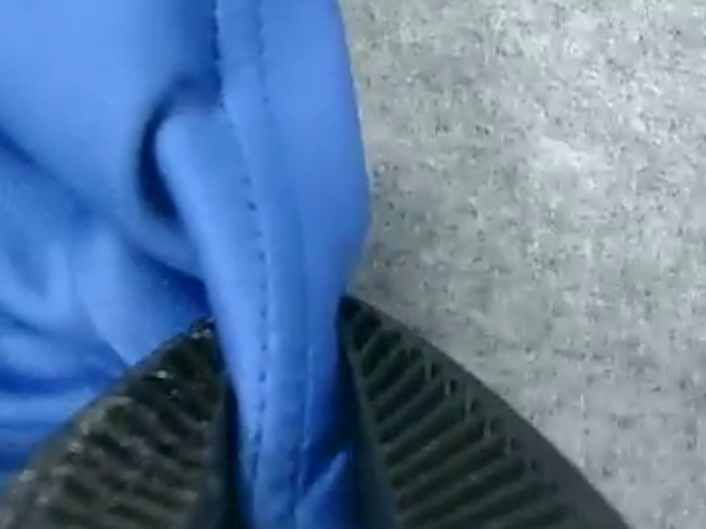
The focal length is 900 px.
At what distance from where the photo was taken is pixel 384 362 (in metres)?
0.120

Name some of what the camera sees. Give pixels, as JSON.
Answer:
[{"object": "blue shirt", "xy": [46, 126]}]

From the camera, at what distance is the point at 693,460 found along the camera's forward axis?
17.8cm

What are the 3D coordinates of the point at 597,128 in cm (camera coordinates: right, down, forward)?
(5.3, -2.9, 19.2)

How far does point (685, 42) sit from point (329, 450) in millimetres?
131

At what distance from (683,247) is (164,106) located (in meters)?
0.119

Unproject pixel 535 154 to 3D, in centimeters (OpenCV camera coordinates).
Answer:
(3.9, -2.3, 19.0)

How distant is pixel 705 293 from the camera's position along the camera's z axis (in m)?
0.186

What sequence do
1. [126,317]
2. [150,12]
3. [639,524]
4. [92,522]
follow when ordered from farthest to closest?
1. [639,524]
2. [126,317]
3. [150,12]
4. [92,522]

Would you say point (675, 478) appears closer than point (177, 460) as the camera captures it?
No

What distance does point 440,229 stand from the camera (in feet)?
0.605

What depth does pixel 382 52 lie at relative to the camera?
0.629ft

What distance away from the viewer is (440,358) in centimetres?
11.9

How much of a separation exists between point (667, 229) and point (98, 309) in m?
0.116

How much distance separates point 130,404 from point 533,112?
117 millimetres

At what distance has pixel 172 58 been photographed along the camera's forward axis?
114 millimetres

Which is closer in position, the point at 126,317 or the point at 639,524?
the point at 126,317

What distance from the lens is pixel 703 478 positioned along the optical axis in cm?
17.8
